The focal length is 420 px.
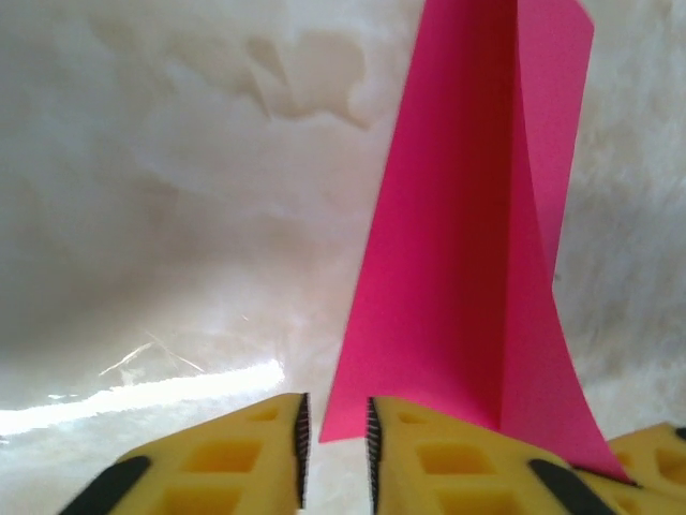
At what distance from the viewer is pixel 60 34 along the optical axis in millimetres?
92

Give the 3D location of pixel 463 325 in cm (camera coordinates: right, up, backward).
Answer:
(5.5, -2.8, -18.3)

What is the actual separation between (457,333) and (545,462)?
120mm

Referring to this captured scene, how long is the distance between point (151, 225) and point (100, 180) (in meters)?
0.016

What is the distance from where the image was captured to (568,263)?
0.734 ft

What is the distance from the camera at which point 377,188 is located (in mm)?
147

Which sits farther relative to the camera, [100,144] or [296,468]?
[100,144]

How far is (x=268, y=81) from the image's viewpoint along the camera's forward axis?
11.9 cm

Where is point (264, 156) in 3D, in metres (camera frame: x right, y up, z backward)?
(-0.021, 0.031, -0.123)

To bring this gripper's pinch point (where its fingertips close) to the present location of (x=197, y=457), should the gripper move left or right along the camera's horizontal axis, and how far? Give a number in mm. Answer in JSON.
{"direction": "left", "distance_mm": 23}

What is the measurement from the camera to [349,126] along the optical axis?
0.446 ft

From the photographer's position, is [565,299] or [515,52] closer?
[515,52]

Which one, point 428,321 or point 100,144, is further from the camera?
point 428,321

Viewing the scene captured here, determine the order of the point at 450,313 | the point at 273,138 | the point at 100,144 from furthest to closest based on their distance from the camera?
the point at 450,313 → the point at 273,138 → the point at 100,144

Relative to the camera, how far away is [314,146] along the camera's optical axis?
0.131m

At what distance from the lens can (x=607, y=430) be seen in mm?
301

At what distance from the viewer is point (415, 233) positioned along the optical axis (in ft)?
0.522

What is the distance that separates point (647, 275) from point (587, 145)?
12.8cm

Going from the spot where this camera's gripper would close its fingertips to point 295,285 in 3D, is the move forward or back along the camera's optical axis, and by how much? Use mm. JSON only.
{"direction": "forward", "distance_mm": 44}

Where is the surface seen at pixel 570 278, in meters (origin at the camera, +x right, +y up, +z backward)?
(0.128, -0.009, -0.228)

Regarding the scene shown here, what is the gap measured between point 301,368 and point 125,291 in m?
0.063

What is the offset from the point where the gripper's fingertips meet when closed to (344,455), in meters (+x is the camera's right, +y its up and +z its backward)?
(0.003, -0.042, -0.072)

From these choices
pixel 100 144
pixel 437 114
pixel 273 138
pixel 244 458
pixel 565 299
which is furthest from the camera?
pixel 565 299

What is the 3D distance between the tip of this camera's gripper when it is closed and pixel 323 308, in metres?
0.055

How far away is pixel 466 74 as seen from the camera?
15.6 cm

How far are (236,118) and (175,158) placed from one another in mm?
20
